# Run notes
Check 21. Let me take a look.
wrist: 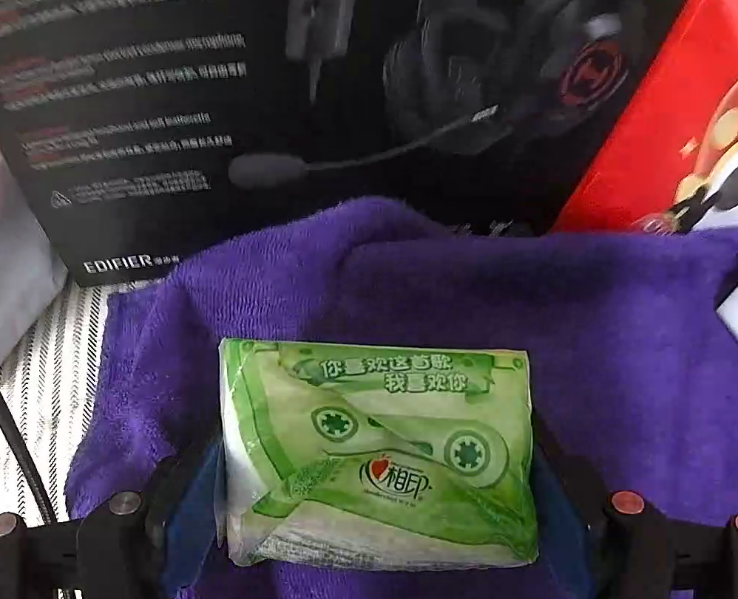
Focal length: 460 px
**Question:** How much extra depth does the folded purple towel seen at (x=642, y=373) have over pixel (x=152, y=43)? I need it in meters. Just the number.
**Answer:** 0.089

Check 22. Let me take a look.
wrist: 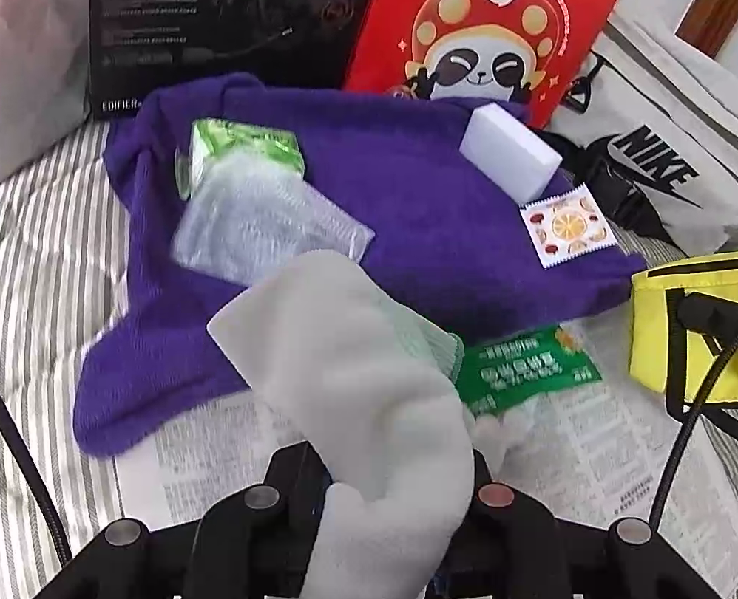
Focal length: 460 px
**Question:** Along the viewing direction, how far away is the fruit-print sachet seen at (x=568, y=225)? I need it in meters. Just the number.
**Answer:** 0.336

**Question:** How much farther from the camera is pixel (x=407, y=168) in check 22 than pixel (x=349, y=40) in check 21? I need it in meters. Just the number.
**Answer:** 0.252

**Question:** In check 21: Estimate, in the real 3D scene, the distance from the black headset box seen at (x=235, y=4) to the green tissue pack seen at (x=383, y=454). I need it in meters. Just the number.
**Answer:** 0.105

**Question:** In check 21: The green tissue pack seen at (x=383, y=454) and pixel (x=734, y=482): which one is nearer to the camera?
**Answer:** green tissue pack seen at (x=383, y=454)

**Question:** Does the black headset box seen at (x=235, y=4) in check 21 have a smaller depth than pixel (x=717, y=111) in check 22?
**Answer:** yes

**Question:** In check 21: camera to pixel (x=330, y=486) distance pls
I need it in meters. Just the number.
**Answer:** 0.087

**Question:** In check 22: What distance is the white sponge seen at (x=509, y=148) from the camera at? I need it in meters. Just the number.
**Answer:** 0.347

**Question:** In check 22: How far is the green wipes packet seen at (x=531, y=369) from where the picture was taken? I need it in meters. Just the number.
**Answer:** 0.255

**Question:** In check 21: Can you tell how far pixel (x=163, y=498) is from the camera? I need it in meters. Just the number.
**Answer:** 0.074

